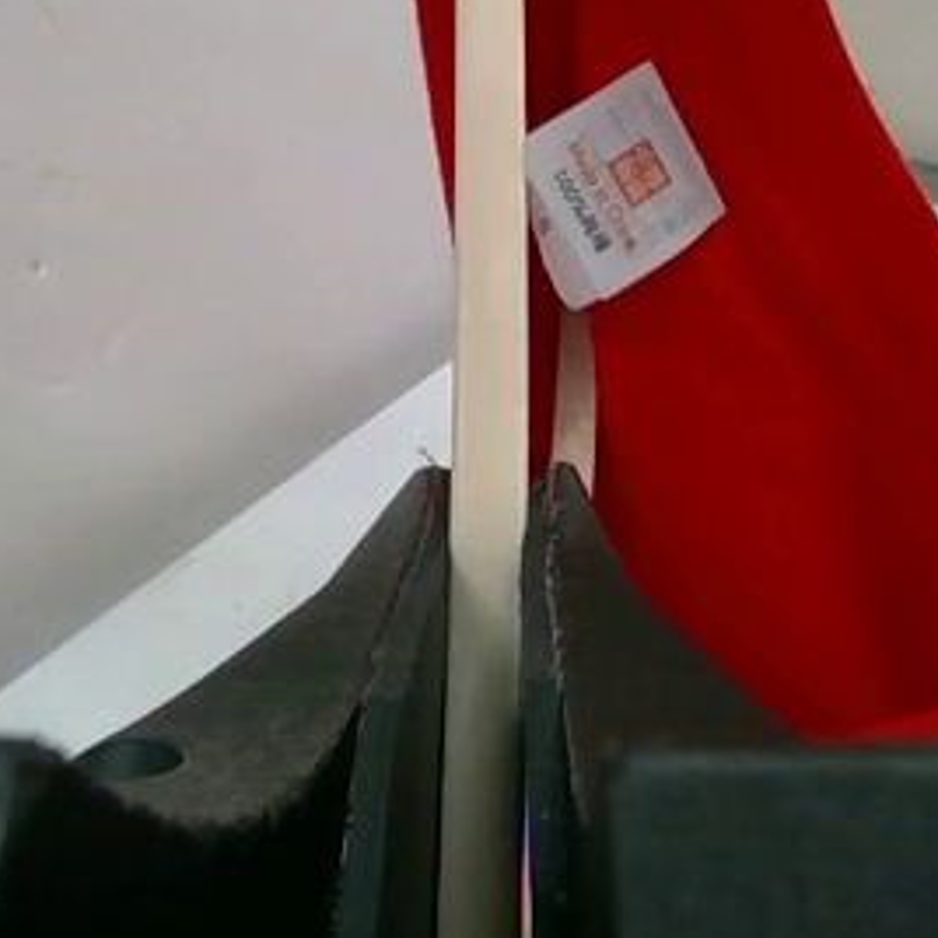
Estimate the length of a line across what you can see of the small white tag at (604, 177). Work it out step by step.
Physical size ≈ 2.5 cm
Edges: (570, 112), (653, 269)
Apparent size = sqrt((653 - 570)^2 + (269 - 112)^2) = 178 px
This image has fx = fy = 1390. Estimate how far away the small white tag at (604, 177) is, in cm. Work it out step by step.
Depth = focal length * physical size / apparent size = 1390 * 2.5 / 178 = 19.5 cm
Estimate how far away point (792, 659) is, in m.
0.210
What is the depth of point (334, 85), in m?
0.808
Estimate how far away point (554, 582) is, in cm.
11.1
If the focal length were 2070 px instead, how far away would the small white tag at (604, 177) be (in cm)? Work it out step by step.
Depth = focal length * physical size / apparent size = 2070 * 2.5 / 178 = 29.1 cm
